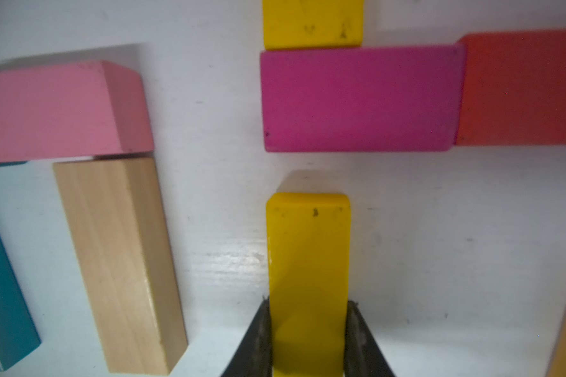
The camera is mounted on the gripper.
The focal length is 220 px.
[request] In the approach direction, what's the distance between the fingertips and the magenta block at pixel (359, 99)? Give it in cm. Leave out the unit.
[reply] 1.0
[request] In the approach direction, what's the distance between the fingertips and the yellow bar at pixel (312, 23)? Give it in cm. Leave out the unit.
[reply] 1.6
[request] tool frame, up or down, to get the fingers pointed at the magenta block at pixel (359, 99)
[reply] up
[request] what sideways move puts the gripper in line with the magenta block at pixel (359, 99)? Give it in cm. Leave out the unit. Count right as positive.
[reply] +1.2
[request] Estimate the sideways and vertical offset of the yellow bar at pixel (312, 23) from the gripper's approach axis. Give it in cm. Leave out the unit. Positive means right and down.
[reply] (-0.3, -10.1)
